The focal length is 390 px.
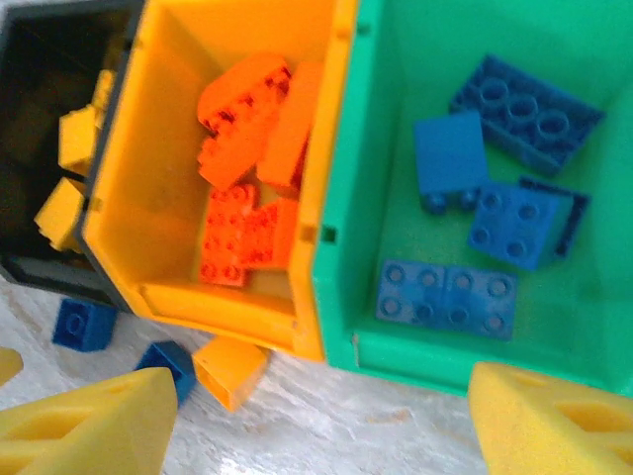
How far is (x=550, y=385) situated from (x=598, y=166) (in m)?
0.14

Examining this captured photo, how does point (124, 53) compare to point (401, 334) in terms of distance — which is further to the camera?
point (124, 53)

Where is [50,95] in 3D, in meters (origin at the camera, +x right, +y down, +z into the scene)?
(-0.191, -0.102, 0.274)

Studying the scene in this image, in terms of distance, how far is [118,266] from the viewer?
0.20 metres

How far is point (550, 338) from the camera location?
18.4 centimetres

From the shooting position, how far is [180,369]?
8.83 inches

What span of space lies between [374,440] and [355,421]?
14 millimetres

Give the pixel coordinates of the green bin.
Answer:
(425, 361)

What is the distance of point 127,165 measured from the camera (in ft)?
0.65

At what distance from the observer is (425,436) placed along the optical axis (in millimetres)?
197

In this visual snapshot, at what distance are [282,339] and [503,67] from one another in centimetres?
17.5

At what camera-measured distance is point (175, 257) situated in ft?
0.78

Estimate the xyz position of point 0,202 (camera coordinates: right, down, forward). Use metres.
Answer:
(-0.210, -0.024, 0.253)

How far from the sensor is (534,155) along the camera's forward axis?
0.18 metres

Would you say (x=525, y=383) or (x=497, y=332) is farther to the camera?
(x=497, y=332)

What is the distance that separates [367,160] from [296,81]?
0.209 ft

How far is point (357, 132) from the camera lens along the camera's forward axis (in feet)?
0.50

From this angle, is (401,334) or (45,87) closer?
(401,334)
